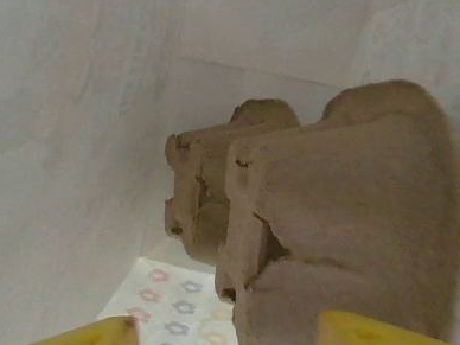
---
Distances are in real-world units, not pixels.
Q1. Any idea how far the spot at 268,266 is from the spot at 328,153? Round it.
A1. 3 centimeters

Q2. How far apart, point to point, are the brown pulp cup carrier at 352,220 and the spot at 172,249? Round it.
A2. 20 centimeters

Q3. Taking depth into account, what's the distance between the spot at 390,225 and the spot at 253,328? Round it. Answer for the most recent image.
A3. 5 centimeters

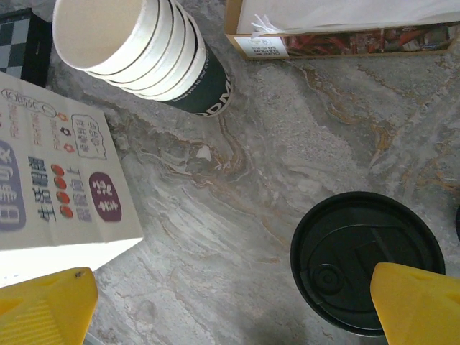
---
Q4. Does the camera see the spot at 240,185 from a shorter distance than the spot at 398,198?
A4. No

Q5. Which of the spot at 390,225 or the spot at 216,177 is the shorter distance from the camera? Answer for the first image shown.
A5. The spot at 390,225

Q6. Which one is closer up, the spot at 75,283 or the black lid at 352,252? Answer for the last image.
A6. The spot at 75,283

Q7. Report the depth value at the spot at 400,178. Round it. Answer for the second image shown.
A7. 27 centimeters

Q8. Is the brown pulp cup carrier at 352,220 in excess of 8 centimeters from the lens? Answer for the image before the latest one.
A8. Yes

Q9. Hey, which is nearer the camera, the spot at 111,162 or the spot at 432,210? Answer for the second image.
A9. The spot at 432,210

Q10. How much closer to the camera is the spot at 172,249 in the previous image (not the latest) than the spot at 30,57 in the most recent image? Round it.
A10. 16 centimeters

